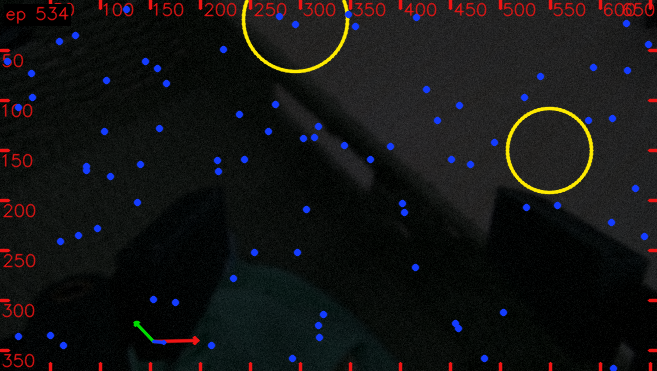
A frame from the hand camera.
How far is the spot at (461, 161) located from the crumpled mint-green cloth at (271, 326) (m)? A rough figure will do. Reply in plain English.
That's roughly 0.20 m.
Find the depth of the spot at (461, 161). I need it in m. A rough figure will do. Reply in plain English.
Somewhere near 0.28 m.
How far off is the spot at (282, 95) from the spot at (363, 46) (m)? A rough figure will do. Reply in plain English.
Just about 0.10 m.
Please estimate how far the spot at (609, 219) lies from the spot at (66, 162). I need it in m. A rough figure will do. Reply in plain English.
That's roughly 0.42 m.
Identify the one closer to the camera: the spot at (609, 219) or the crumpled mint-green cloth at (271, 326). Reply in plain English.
The crumpled mint-green cloth at (271, 326) sits closer.
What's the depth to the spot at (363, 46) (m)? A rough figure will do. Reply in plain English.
Around 0.34 m.
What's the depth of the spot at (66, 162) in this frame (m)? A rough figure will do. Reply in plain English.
Estimated at 0.26 m.
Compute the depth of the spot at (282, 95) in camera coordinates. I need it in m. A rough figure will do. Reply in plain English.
Depth: 0.31 m.
